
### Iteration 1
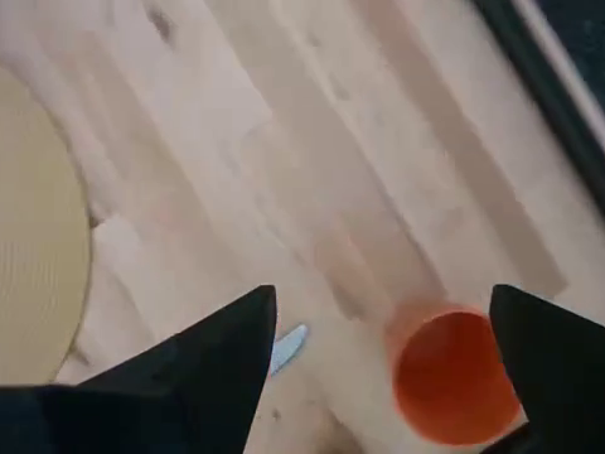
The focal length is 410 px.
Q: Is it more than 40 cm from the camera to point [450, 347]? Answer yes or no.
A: no
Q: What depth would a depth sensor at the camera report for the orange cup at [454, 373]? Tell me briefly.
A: 26.0 cm from the camera.

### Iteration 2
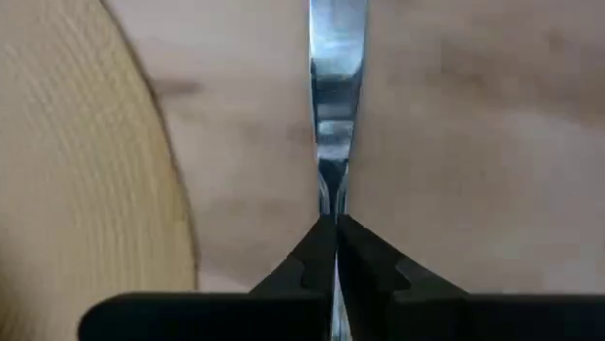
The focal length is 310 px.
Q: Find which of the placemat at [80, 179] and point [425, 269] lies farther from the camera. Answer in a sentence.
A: The placemat at [80, 179] is further away.

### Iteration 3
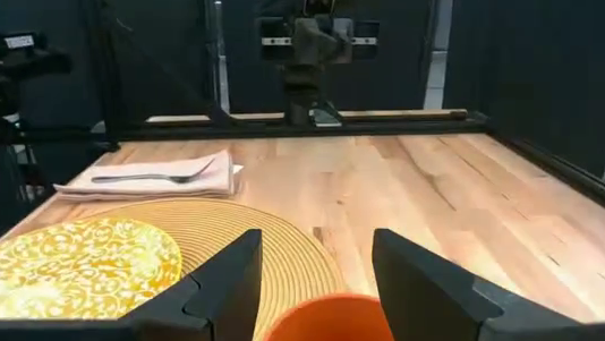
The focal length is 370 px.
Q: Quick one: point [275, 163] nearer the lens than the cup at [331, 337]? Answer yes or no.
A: no
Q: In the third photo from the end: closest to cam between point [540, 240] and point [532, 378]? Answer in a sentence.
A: Point [532, 378] is closer.
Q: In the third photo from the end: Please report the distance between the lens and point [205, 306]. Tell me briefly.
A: Approximately 33.8 cm.
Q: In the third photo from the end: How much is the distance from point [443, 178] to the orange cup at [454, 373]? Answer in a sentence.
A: The distance is about 15.1 cm.
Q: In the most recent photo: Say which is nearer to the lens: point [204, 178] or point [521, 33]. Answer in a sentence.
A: Point [204, 178] is the nearer one.
